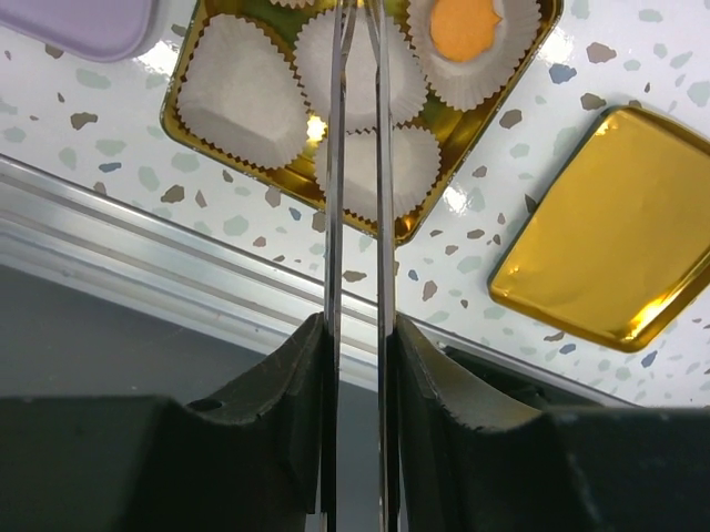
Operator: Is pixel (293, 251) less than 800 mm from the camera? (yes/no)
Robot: yes
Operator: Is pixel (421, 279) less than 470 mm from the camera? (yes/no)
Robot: yes
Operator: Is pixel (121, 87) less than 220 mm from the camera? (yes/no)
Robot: no
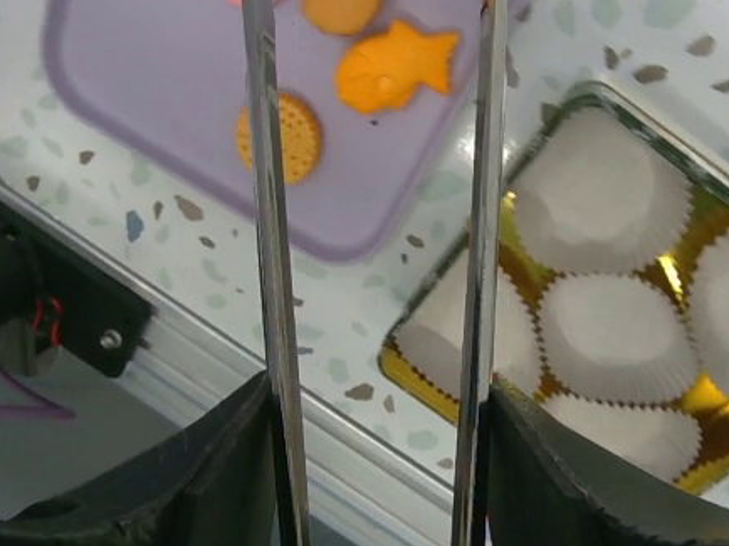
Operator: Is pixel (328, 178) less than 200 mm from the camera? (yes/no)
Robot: no
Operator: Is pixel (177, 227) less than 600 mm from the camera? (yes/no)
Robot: yes
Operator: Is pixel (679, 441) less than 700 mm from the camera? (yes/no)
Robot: yes
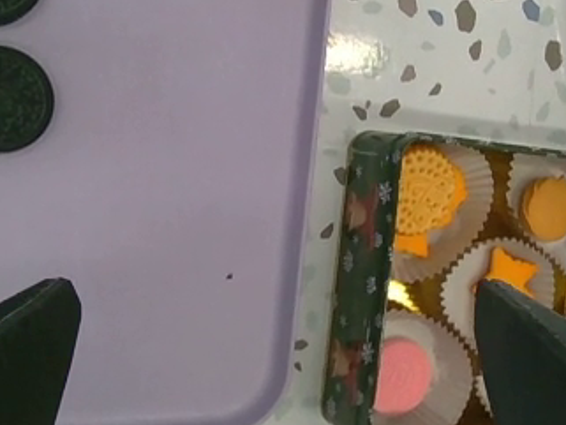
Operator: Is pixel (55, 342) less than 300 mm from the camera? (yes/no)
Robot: yes
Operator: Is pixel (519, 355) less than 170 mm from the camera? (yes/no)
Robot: yes
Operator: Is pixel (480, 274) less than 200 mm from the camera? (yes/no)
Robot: no
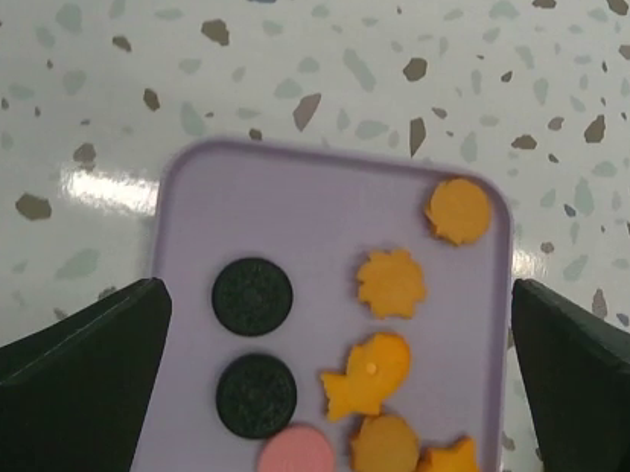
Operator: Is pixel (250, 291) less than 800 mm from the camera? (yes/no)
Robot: yes
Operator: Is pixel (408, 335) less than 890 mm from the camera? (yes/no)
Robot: yes
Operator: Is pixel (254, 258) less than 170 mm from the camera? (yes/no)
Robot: no
